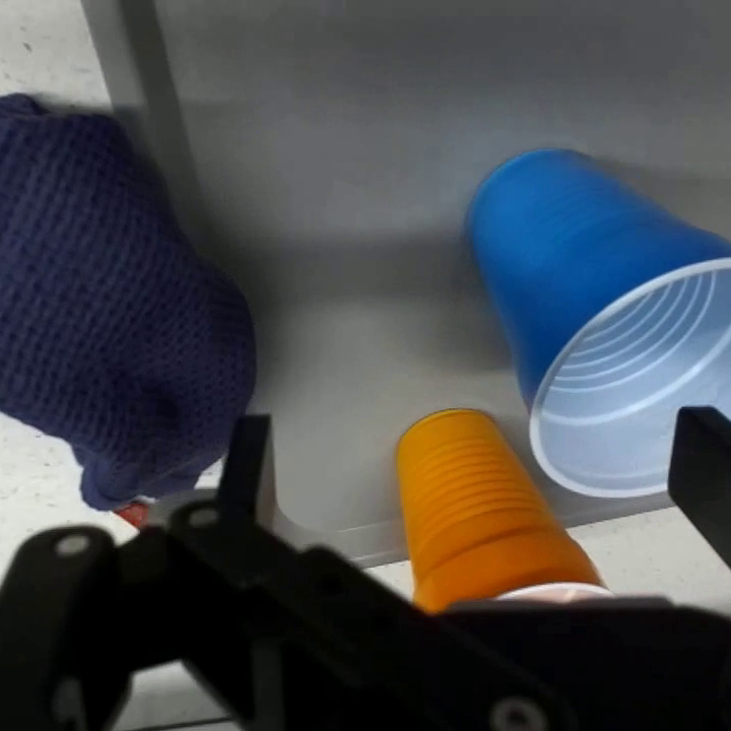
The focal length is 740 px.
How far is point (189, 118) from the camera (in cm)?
26.7
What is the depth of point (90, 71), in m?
0.259
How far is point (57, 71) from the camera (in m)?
0.257
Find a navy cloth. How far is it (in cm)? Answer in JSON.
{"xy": [30, 292], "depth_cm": 21.6}
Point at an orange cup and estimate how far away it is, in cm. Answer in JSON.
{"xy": [491, 546], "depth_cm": 30.3}
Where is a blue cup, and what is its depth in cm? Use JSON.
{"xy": [658, 323], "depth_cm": 26.8}
